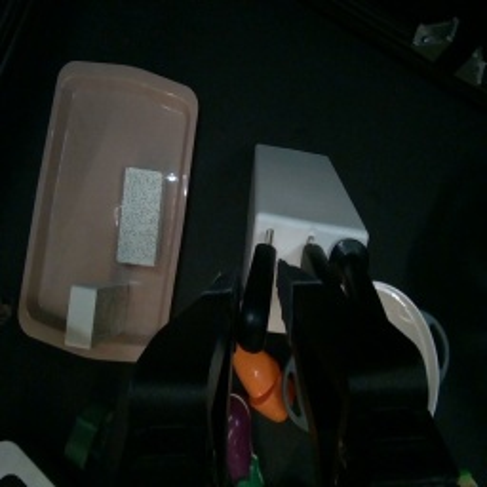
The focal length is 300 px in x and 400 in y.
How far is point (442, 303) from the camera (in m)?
0.315
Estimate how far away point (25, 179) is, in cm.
31.8
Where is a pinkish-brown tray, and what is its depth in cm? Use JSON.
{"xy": [105, 118], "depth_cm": 32.0}
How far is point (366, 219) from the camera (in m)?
0.321
